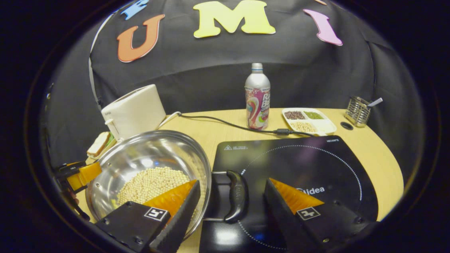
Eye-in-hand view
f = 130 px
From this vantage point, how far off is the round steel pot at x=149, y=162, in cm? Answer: 23.2
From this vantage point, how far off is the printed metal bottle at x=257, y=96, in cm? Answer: 29.2
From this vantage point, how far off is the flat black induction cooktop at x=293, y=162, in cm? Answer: 18.1
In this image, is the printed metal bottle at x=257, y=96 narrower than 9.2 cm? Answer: Yes.
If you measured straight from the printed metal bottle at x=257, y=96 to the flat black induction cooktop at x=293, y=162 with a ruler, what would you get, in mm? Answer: 191
